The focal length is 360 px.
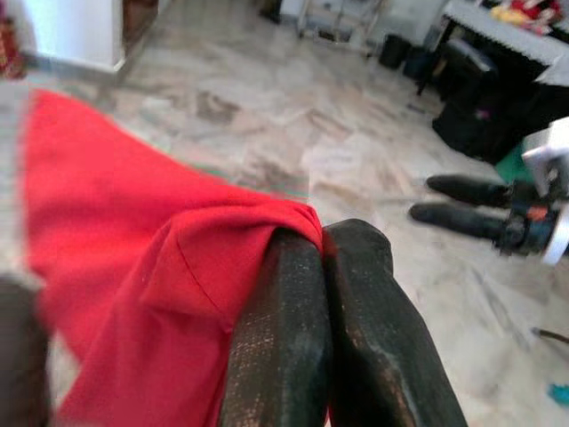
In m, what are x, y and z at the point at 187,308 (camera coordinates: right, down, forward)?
(-0.024, 0.022, 0.085)

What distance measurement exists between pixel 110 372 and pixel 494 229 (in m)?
0.321

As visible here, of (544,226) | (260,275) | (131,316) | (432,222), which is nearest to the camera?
(260,275)

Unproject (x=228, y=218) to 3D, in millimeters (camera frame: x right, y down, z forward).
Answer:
(-13, 1, 81)

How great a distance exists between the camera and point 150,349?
0.097 m

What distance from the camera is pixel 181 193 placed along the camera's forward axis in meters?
0.105

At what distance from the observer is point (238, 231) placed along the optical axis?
81mm

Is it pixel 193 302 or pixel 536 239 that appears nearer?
pixel 193 302

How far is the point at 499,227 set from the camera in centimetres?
31.8

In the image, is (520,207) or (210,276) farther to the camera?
(520,207)

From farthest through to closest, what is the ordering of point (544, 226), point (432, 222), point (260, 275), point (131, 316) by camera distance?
point (432, 222) > point (544, 226) > point (131, 316) > point (260, 275)

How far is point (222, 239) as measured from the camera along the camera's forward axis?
0.081m

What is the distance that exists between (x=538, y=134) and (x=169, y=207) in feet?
1.041

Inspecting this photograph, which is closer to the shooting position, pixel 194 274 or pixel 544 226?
pixel 194 274

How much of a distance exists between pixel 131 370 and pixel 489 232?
0.319m

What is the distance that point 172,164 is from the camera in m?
0.125

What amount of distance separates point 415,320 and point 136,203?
0.299ft

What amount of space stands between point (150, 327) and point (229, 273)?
32 millimetres

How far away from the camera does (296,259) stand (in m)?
0.069

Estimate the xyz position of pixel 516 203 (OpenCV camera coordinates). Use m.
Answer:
(0.196, -0.009, 0.307)

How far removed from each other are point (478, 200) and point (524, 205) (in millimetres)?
48

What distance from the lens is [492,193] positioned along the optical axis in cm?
33.8

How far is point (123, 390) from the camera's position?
0.333ft
